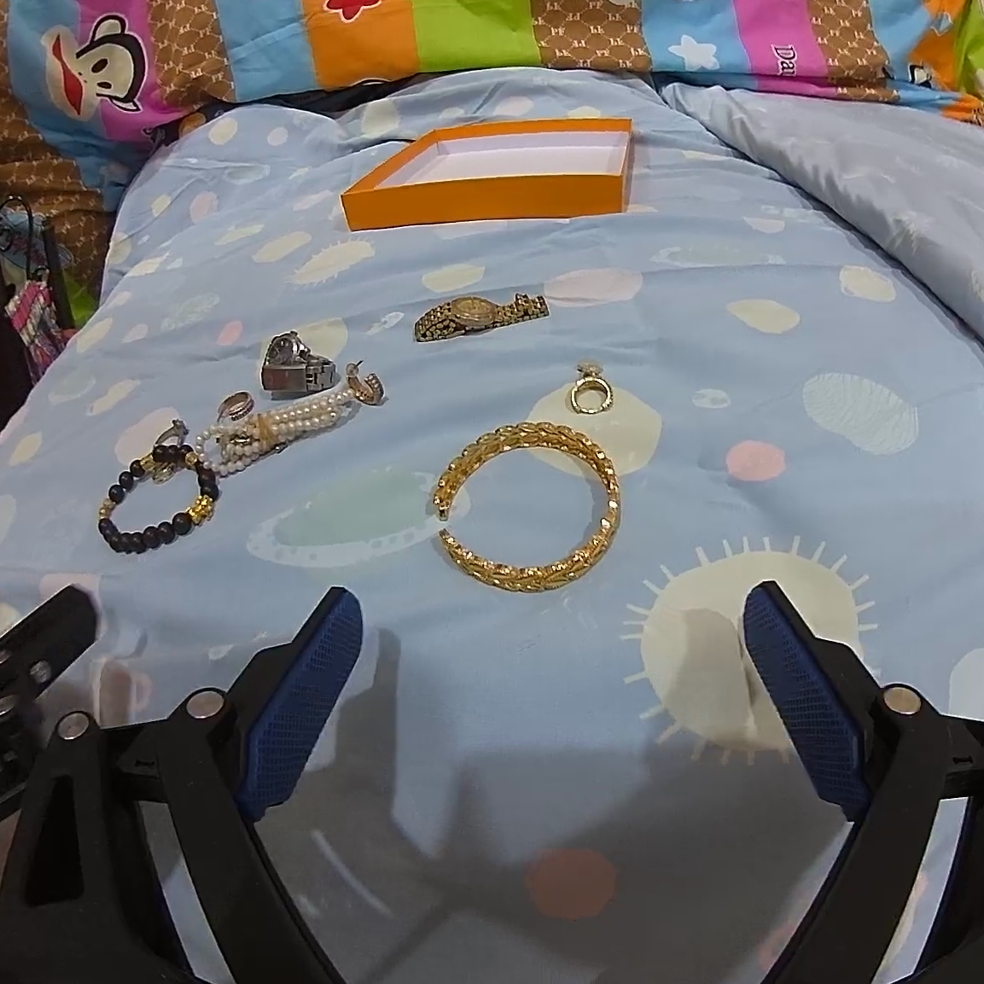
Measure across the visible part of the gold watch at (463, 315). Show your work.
True span ≈ 6.3 cm
Edges: (414, 325), (545, 301)
Span in the image = √((545 - 414)² + (325 - 301)²) = 133 px
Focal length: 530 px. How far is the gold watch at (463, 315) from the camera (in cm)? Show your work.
Distance from the camera = focal length · true span / span in the image = 530 · 6.3 / 133 = 25.1 cm
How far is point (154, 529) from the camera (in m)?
0.162
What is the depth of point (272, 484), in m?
0.180
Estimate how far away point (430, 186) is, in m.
0.324
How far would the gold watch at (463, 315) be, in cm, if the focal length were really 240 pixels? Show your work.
Distance from the camera = focal length · true span / span in the image = 240 · 6.3 / 133 = 11.4 cm
